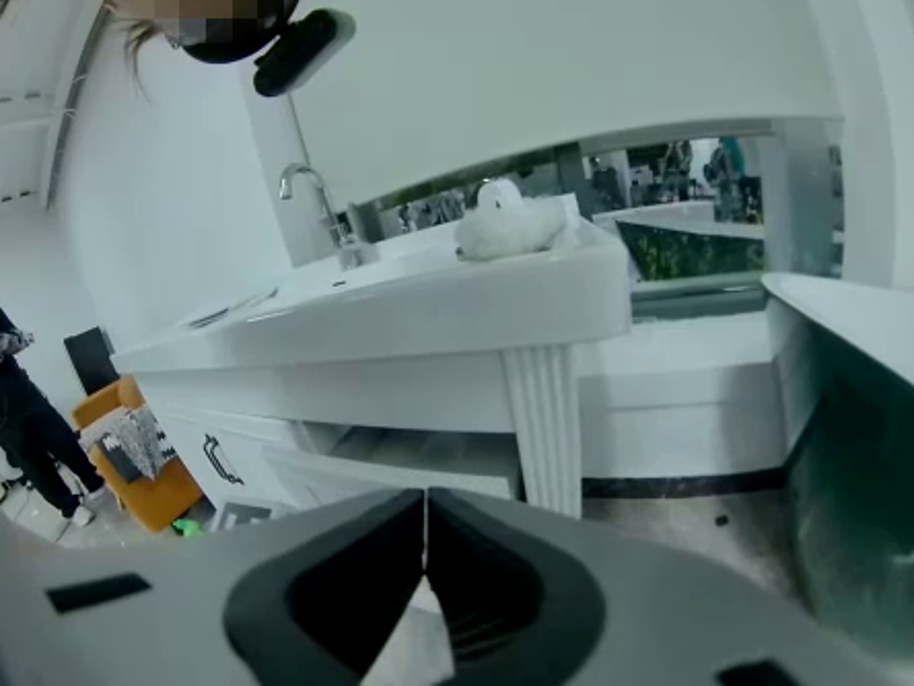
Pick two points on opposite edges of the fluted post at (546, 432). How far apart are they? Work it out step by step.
Physical size ~ 4.7 cm
Edges: (516, 437), (580, 428)
Size in the image = sqrt((580 - 516)**2 + (437 - 428)**2) = 65 px
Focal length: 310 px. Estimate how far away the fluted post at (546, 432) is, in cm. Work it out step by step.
Depth = focal length * physical size / size in the image = 310 * 4.7 / 65 = 22.4 cm
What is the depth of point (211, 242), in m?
1.04
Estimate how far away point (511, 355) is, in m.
0.20
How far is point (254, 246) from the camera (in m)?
0.94
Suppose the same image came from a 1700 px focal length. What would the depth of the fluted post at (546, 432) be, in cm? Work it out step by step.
Depth = focal length * physical size / size in the image = 1700 * 4.7 / 65 = 122.9 cm
